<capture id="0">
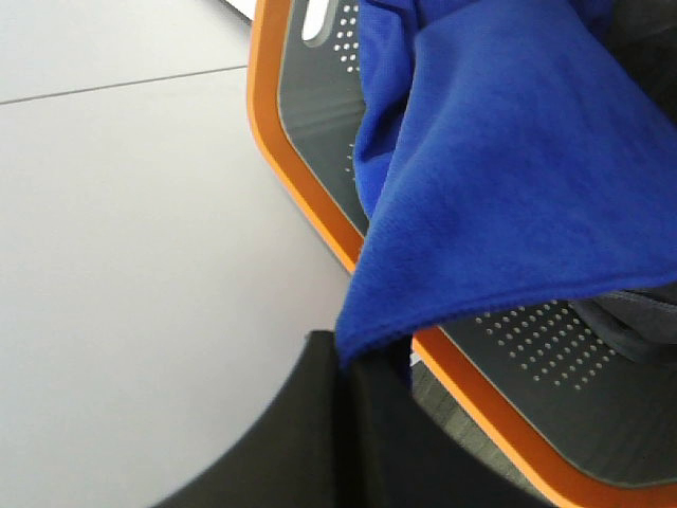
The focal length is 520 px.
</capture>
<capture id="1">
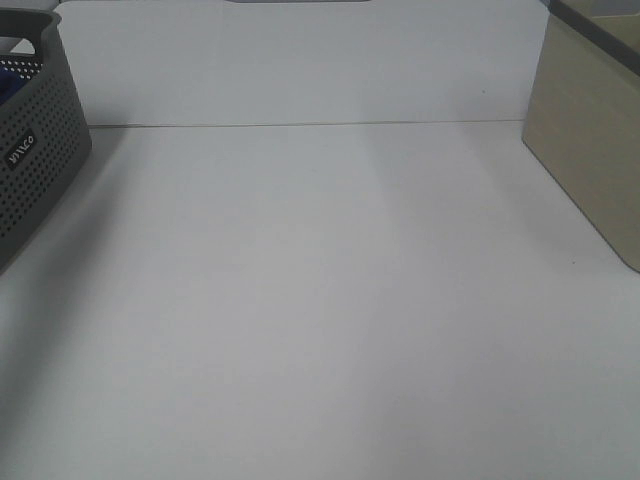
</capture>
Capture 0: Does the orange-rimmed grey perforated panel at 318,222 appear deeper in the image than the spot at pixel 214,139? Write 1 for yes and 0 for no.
0
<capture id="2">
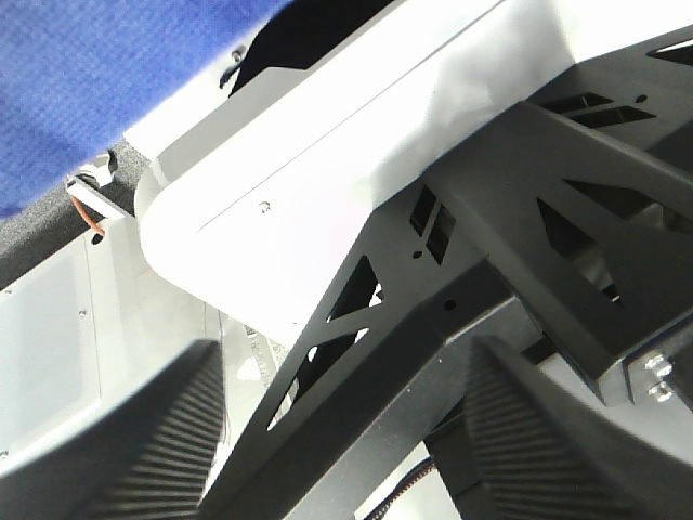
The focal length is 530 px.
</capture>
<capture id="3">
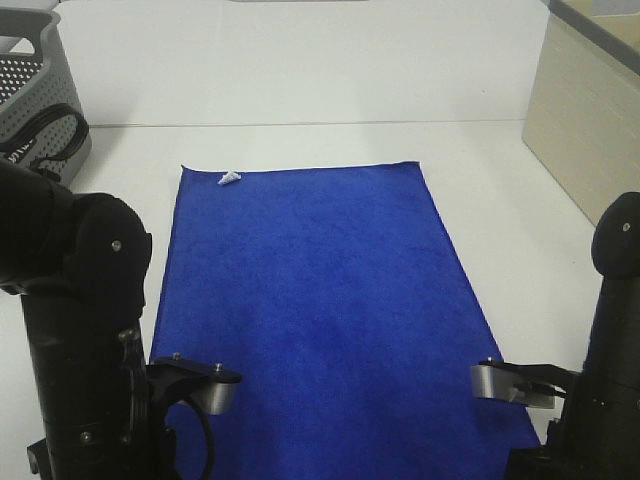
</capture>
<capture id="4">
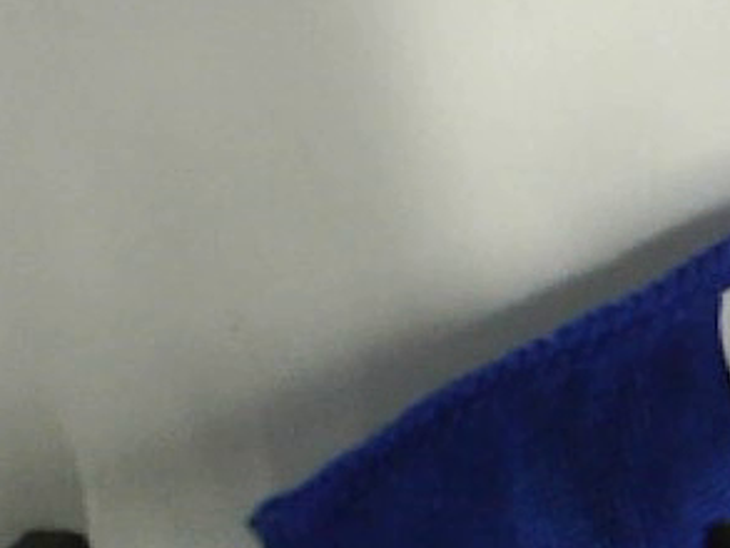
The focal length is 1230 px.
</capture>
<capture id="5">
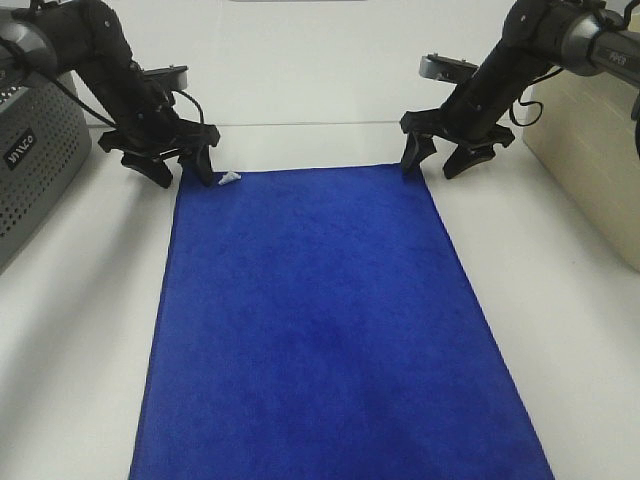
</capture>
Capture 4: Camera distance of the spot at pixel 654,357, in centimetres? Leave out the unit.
13.3
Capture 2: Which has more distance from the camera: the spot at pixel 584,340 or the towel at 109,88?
spot at pixel 584,340
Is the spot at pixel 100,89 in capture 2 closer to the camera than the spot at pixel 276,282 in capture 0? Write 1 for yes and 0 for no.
1
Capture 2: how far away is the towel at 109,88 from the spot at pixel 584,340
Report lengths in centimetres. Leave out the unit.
18.6
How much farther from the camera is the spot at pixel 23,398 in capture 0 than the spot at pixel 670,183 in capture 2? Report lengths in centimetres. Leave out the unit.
10.3
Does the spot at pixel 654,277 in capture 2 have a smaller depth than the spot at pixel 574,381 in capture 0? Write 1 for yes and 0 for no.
1
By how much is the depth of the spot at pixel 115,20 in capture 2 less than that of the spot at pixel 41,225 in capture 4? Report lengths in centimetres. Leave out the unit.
2.9
